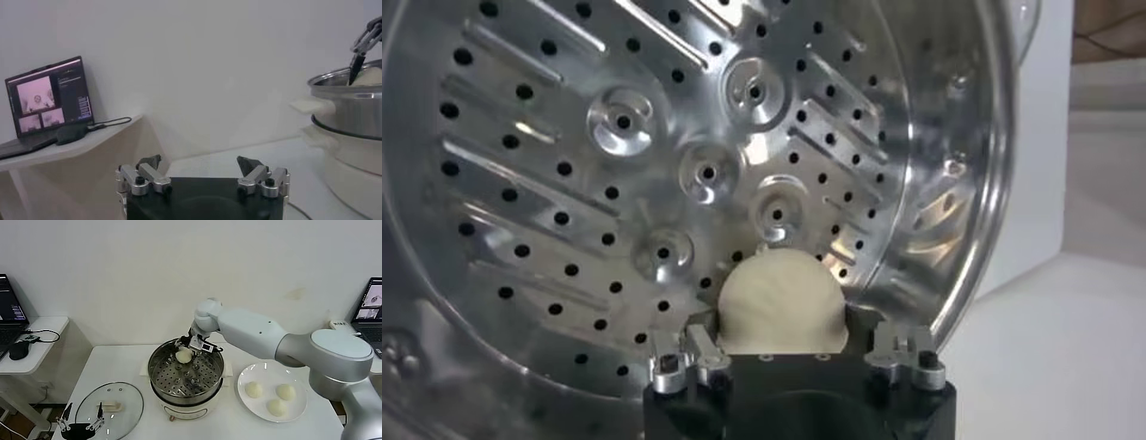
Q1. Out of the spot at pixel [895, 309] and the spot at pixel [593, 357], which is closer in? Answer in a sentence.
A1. The nearer one is the spot at pixel [593, 357].

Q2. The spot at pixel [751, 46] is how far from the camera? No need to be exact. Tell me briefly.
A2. Approximately 21 cm.

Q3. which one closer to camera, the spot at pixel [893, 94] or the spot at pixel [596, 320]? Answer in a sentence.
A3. Pretty sure it's the spot at pixel [596, 320].

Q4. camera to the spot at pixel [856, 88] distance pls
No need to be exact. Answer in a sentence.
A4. It's 24 cm away.

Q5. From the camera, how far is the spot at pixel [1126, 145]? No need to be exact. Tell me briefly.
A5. 93 cm or so.

